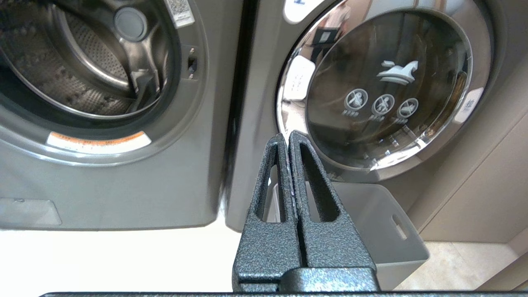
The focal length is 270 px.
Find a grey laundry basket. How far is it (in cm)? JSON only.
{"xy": [387, 231], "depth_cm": 82.9}
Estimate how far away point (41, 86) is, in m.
0.763
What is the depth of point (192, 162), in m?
0.778
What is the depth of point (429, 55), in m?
0.645
